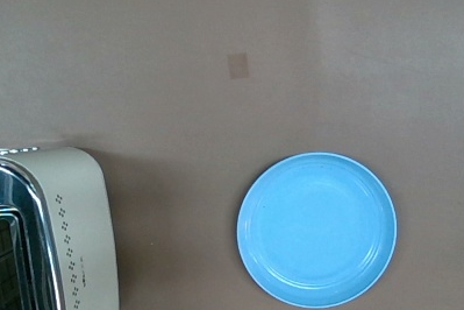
Question: To centre the toaster seen at [23, 213] in the shot, which way should the camera pan, left or right?
Answer: Left.

Question: If the camera pans steadily, which direction, left or right, makes the toaster seen at [23, 213] drop out of view soonest?
Answer: Right.

